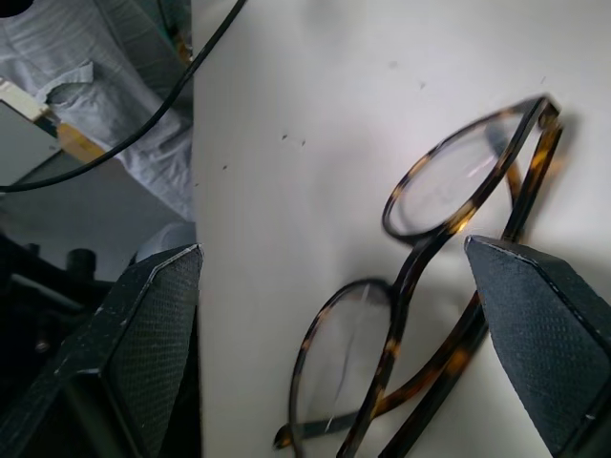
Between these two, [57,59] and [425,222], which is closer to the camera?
[425,222]

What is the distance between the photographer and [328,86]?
196 millimetres

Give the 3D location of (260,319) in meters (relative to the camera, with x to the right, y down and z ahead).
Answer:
(-0.017, 0.036, 0.150)

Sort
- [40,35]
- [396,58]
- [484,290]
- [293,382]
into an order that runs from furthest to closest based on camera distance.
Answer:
[40,35] → [396,58] → [293,382] → [484,290]

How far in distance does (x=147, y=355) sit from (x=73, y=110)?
0.809 metres

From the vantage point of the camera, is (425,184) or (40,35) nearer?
(425,184)

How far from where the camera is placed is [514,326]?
0.264 ft

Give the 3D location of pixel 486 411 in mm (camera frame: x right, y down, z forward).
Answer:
(48, 48, 96)

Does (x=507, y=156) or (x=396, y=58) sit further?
(x=396, y=58)

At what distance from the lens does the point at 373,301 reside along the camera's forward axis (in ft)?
0.421

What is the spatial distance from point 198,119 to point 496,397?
225mm

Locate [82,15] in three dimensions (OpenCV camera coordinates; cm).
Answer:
(-40.8, -39.5, 69.4)

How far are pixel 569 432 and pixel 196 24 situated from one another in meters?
0.360

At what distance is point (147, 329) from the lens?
0.067 m

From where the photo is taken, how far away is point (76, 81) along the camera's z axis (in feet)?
2.277

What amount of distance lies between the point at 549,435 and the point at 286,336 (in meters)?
0.087

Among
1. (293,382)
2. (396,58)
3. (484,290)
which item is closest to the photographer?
(484,290)

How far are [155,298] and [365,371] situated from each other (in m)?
0.075

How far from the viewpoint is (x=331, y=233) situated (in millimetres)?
152

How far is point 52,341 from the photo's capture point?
0.229m

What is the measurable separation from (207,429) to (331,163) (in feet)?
0.387

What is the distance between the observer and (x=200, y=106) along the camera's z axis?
25.5 centimetres

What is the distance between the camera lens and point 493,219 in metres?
0.120
